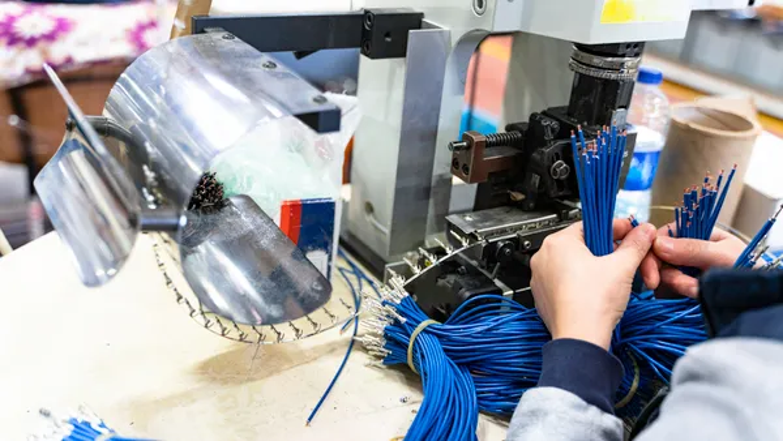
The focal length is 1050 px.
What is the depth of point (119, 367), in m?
1.088
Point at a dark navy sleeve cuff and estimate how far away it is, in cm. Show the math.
Location: (582, 371)
Edges: (544, 351), (616, 389)
Size in the image = sqrt((616 - 544)**2 + (389 - 351)**2) = 81 px
Actual size ~ 7.3 cm
Distance = focal length * actual size / size in the image = 1050 * 7.3 / 81 = 94.6 cm
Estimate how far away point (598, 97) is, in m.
1.152
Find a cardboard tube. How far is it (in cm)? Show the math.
Location: (702, 155)
Edges: (651, 221), (736, 112)
Size in the image = sqrt((736 - 651)**2 + (221 - 112)**2) = 138 px
Actual size ~ 17.5 cm
Distance = focal length * actual size / size in the image = 1050 * 17.5 / 138 = 133.2 cm
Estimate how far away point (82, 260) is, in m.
0.918
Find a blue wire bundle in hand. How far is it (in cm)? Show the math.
Location: (598, 184)
Edges: (598, 255), (599, 131)
Size in the image = sqrt((599 - 598)**2 + (255 - 131)**2) = 124 px
Actual size ~ 12.1 cm
Distance = focal length * actual size / size in the image = 1050 * 12.1 / 124 = 102.5 cm
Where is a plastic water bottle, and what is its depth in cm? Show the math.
Location: (645, 144)
Edges: (634, 215), (654, 69)
Size in the image = sqrt((654 - 634)**2 + (215 - 69)**2) = 147 px
Actual size ~ 19.2 cm
Distance = focal length * actual size / size in the image = 1050 * 19.2 / 147 = 137.1 cm
